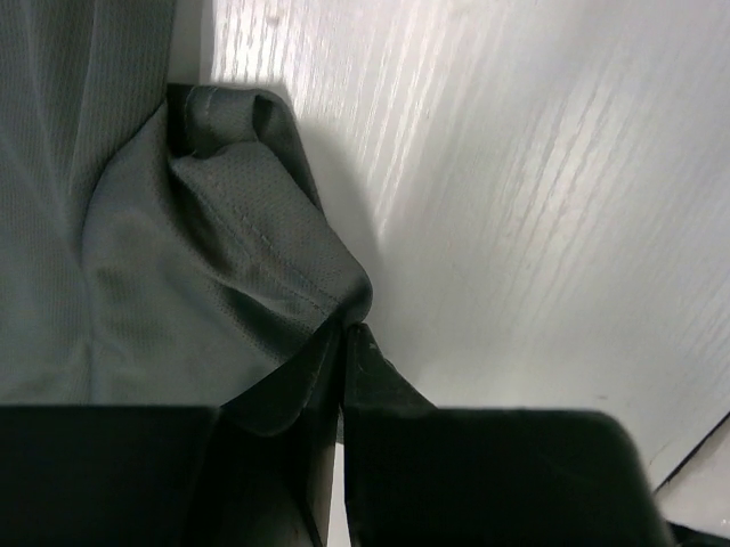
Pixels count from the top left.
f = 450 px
Is the point at 525,351 out past 7 in from the camera?

nope

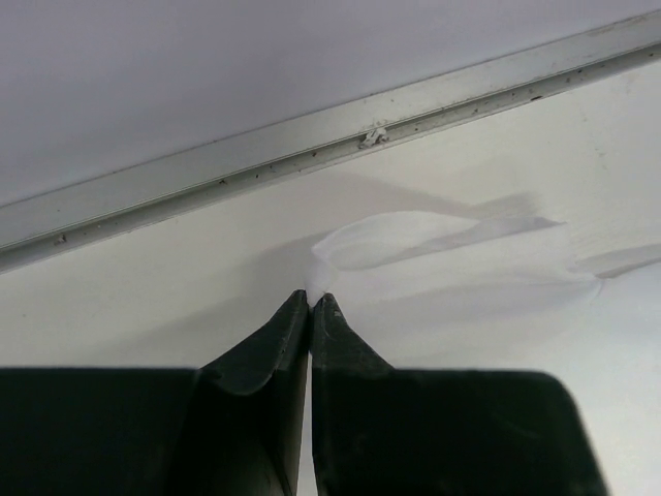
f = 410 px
Is the point at 533,336 out past 6 in from the camera?

yep

